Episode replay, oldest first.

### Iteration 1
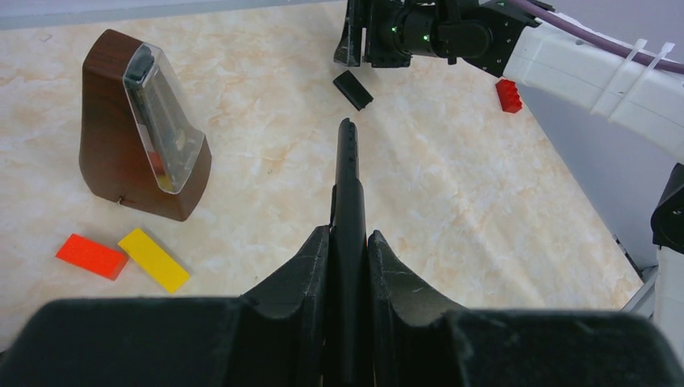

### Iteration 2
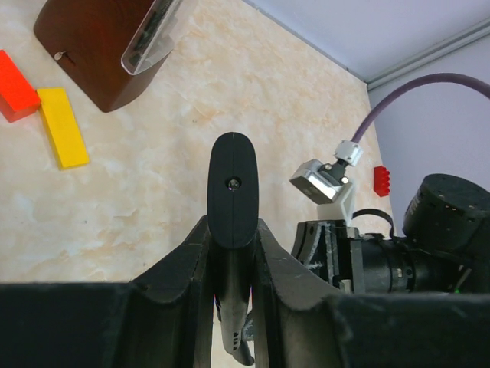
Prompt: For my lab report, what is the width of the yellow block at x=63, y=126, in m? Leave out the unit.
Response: 0.026

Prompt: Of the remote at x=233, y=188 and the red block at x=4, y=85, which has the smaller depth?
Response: remote

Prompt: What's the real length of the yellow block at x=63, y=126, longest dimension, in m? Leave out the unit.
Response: 0.077

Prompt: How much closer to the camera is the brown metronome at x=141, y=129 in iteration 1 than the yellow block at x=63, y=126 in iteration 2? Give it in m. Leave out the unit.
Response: 0.040

